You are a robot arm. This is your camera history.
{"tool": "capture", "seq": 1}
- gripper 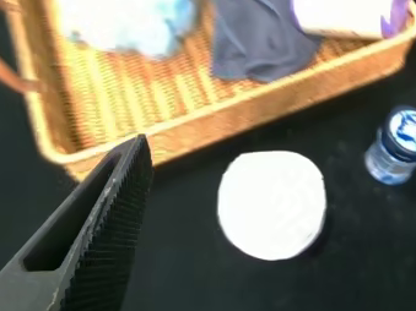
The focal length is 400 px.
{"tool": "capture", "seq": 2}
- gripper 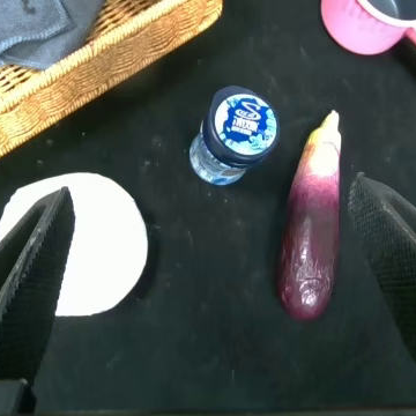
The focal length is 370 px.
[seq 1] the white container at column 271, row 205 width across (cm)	10.6
